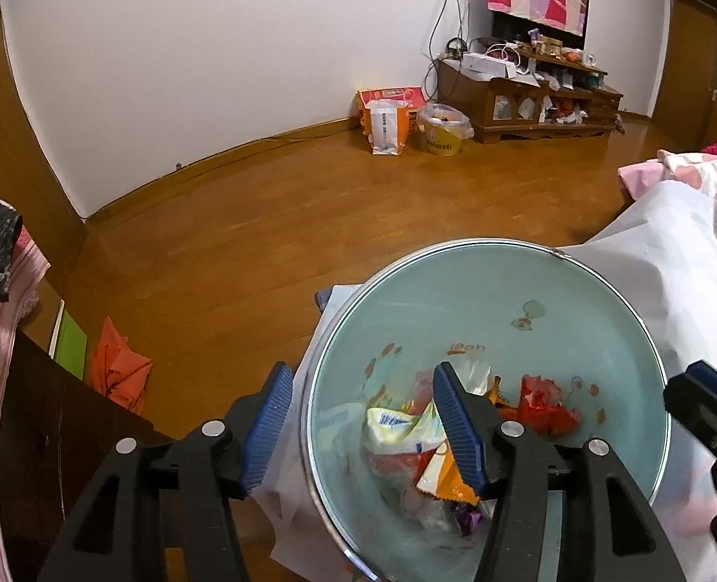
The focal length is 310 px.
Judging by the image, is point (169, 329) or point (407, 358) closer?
point (407, 358)

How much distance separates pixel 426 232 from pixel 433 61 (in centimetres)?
122.9

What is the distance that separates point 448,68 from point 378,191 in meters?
0.966

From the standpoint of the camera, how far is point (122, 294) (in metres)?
1.052

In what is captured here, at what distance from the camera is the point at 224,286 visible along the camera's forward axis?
3.388ft

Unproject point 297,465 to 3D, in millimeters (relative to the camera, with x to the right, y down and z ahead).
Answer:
(-70, 198, 311)

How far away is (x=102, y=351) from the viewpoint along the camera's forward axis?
0.766 metres

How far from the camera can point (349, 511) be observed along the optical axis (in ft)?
0.428

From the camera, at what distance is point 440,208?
118.0cm

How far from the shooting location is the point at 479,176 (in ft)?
4.254

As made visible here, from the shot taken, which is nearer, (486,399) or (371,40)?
(486,399)

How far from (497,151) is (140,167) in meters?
2.018

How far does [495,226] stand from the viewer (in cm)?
110.2

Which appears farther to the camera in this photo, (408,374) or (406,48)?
(406,48)

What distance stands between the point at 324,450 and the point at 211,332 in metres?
0.904

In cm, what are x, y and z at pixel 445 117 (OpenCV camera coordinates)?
(42.4, -85.3, 132.8)

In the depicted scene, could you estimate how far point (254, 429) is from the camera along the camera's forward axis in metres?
0.080

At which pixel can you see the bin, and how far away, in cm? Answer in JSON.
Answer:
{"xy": [514, 283], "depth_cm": 21.4}
